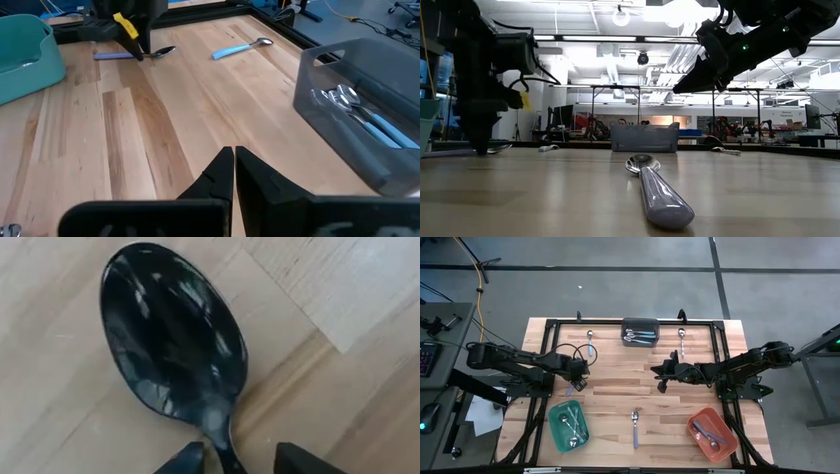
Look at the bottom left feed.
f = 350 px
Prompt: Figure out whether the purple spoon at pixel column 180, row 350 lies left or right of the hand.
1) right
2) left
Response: 2

